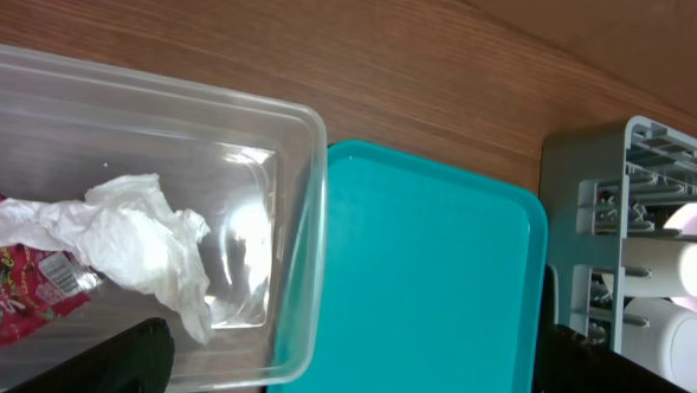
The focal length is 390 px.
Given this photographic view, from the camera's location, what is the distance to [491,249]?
0.441m

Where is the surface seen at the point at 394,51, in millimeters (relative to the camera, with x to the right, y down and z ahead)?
(50, -157, 419)

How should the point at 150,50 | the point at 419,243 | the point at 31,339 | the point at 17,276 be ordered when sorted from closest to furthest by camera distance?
the point at 17,276
the point at 31,339
the point at 150,50
the point at 419,243

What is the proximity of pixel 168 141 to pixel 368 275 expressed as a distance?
8.65 inches

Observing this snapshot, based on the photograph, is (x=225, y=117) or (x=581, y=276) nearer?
(x=225, y=117)

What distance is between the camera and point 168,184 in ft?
1.065

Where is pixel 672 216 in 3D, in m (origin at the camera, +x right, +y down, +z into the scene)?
(0.427, 0.026, 0.489)

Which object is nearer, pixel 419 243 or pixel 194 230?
pixel 194 230

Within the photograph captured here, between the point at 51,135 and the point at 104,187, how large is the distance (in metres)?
0.072

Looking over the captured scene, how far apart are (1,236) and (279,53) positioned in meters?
0.256

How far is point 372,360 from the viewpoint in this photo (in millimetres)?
377

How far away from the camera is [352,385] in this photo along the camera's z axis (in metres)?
0.367

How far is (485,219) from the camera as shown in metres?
0.442

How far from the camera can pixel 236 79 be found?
355mm

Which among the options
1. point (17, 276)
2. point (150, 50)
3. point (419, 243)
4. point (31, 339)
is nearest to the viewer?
point (17, 276)

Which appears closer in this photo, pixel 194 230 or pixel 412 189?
pixel 194 230

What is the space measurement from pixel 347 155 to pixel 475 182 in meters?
0.154

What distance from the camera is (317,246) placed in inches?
10.18

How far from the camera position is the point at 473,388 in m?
0.416

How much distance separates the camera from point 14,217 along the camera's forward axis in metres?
0.250

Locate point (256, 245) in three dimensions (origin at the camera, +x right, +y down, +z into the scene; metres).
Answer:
(-0.083, 0.044, 0.347)

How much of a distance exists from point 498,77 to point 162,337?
0.479 m

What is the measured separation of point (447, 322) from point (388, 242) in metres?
0.113
